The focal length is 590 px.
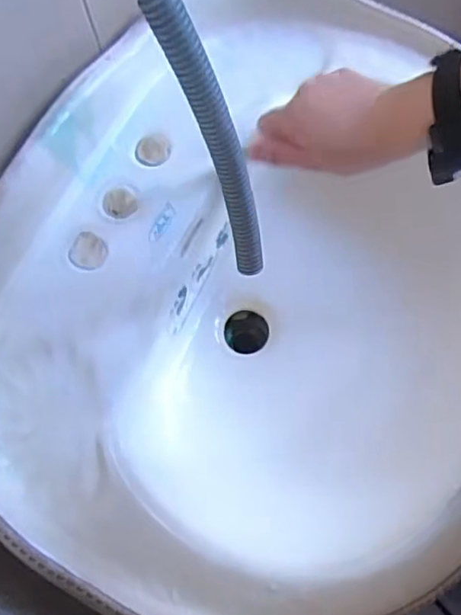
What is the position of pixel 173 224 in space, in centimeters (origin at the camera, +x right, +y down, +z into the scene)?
(-4.6, -6.4, 49.8)

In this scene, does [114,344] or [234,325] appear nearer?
[114,344]

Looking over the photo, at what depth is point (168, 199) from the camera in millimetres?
491

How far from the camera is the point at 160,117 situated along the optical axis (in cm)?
52.3

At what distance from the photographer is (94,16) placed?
0.484m

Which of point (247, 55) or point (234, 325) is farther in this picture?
point (234, 325)

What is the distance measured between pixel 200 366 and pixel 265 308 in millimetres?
105

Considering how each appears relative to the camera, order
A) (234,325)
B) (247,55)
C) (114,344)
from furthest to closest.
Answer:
(234,325) > (247,55) > (114,344)

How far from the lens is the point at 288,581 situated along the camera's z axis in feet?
1.312

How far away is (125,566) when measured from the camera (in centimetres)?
38.7

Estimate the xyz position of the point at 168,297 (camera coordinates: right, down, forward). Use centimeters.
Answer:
(-5.3, -0.5, 52.2)

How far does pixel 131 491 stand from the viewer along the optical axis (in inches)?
16.65

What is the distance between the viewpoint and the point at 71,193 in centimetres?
49.5

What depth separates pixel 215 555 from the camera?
16.14 inches

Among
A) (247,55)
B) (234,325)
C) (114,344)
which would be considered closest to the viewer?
(114,344)

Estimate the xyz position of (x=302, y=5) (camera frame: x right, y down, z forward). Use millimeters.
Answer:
(66, -261, 554)

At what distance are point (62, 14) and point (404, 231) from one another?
0.368 meters

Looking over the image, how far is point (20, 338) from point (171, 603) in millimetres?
223

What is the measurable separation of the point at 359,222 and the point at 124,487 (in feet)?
1.212

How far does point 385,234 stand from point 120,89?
0.298 meters

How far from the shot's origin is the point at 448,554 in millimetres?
406

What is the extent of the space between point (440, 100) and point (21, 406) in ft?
1.221
